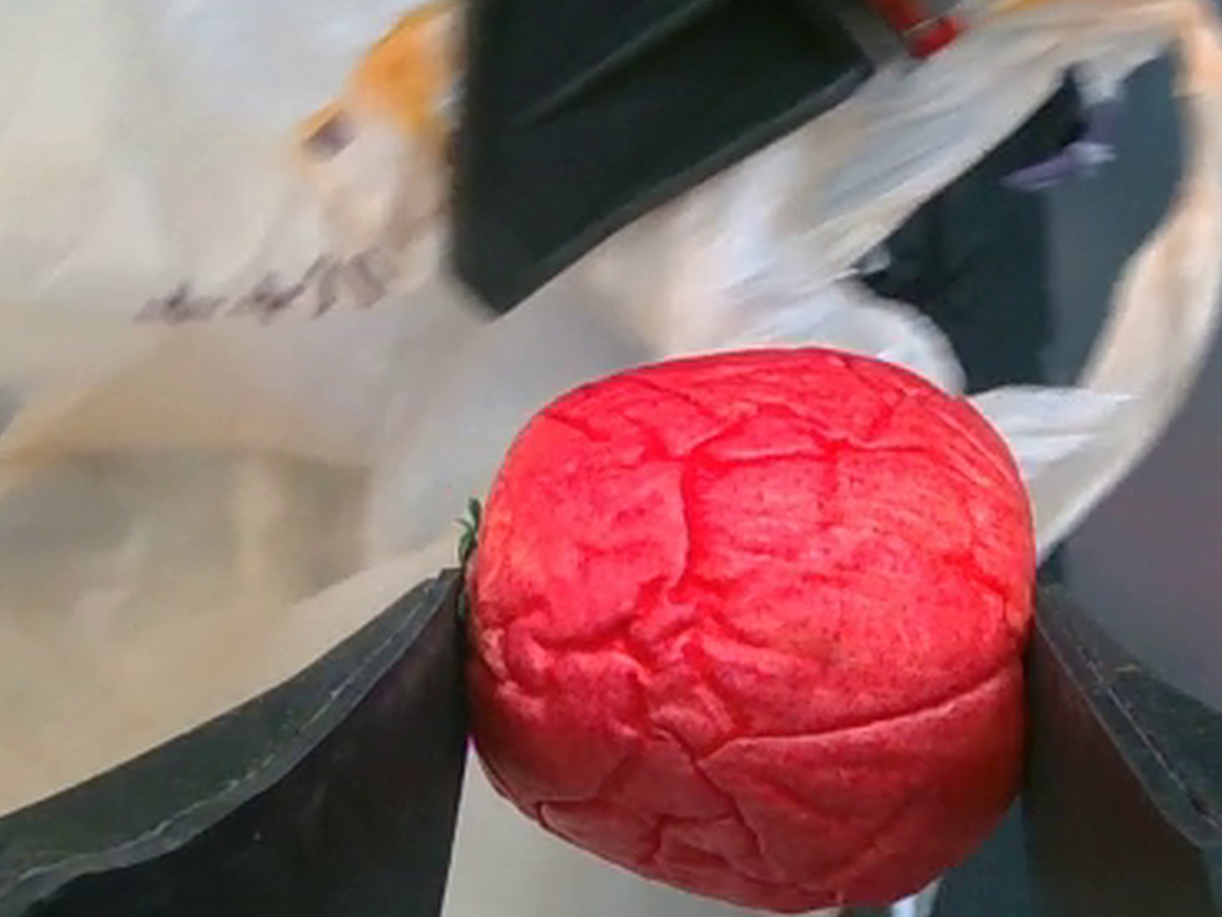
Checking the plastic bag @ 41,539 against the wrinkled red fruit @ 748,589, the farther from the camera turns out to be the plastic bag.
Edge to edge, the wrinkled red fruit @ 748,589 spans 5.6 cm.
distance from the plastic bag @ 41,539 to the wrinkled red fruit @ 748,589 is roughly 28.4 cm
